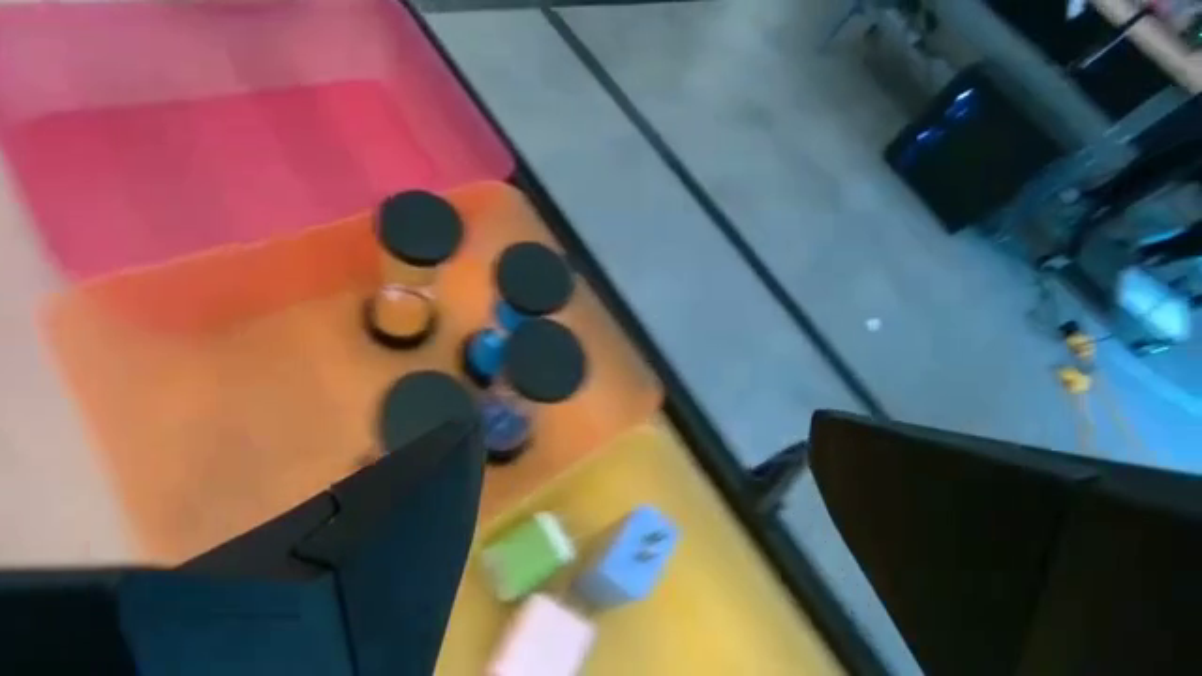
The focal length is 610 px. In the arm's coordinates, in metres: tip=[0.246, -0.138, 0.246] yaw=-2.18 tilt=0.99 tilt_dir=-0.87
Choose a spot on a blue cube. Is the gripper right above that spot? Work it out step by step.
Blue cube: at (620, 579)
Where the gripper would land: (431, 636)
Error right in the picture ≈ 0.084 m
Error up in the picture ≈ 0.025 m
Picture right, in the arm's axes = (cos(yaw), sin(yaw)) = (cos(-2.18), sin(-2.18)) = (-0.572, -0.820)
Picture up, in the arm's axes = (-sin(yaw), cos(yaw)) = (0.820, -0.572)
Move = error right × picture right + error up × picture up = 0.084 × (-0.572, -0.820) + 0.025 × (0.820, -0.572) = (-0.028, -0.083) m
Goal = tip + move = (0.246, -0.138) + (-0.028, -0.083) = (0.218, -0.221) m
Distance to move = √((-0.028)² + (-0.083)²) = 0.088 m
Lined up (within 0.02 m)? 0.088 ≥ 0.02, so no
